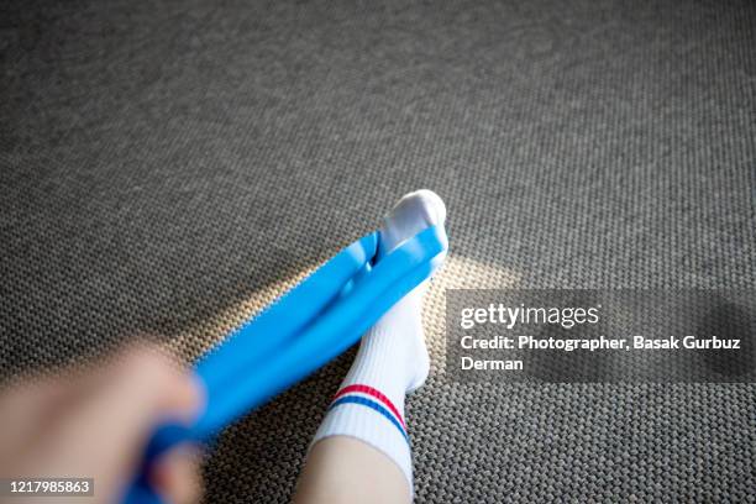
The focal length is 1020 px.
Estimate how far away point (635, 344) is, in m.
1.363
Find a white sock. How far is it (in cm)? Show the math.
Location: (387, 353)
Edge pixels: (369, 442), (421, 190)
Span in pixels = sqrt((421 - 369)**2 + (442 - 190)**2) = 257 px
Physical span ~ 32.0 cm
Depth = focal length * physical span / span in pixels = 1020 * 32.0 / 257 = 127.0 cm
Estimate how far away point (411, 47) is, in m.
1.780
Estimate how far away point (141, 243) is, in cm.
150.5
